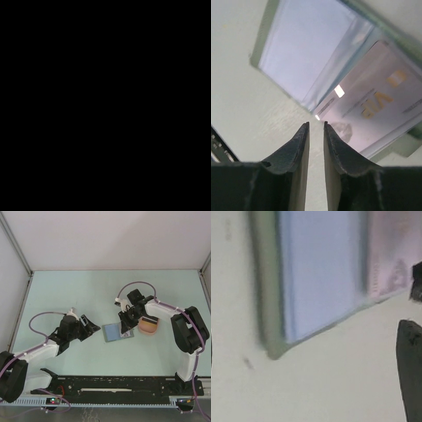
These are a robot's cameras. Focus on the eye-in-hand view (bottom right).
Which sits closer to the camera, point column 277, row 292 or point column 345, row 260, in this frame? That's point column 277, row 292.
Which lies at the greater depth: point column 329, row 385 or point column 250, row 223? I'd go with point column 329, row 385.
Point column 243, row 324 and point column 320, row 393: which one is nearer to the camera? The closer one is point column 243, row 324.
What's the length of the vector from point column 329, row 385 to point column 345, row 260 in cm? 8.3 cm
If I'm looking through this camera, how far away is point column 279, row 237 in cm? It's 22.4 cm away.
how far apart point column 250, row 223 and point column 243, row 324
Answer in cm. 5.0 cm or so.
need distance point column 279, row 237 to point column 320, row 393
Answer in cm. Just about 11.1 cm.
